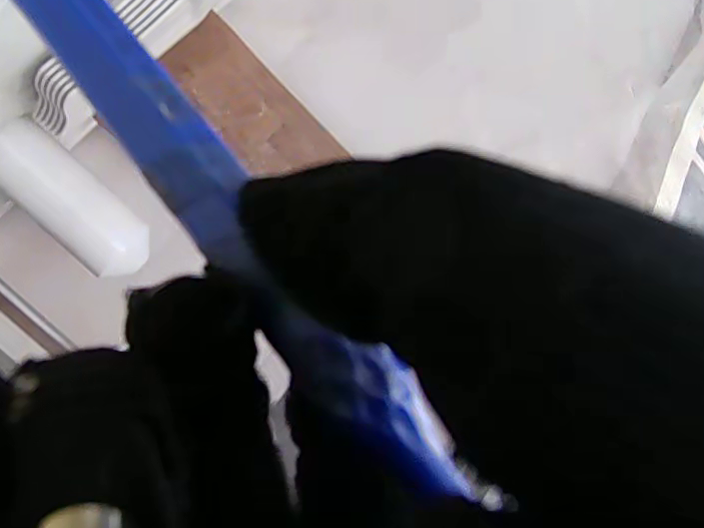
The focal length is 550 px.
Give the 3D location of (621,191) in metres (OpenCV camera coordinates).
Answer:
(0.325, -0.091, 0.756)

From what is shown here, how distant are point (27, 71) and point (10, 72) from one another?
14 millimetres

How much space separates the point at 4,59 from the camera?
0.412m

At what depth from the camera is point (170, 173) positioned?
0.329 ft

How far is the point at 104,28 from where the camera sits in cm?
10.1

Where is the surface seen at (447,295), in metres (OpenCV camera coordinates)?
(0.010, 0.004, 0.067)

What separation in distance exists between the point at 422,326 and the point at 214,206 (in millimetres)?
49

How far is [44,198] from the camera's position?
42.4 cm

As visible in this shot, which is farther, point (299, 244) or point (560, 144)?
point (560, 144)

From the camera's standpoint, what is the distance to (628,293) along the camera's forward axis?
60 mm

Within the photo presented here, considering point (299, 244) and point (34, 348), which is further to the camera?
point (34, 348)

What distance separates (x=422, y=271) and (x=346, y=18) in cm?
58.7

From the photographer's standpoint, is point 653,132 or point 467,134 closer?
point 467,134

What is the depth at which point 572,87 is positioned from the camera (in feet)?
2.438

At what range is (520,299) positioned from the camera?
0.208 ft

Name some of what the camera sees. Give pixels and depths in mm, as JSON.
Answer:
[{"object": "toothbrush", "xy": [113, 70], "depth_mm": 100}]

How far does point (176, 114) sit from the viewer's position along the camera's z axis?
10.1 cm

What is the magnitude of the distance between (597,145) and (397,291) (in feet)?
2.474
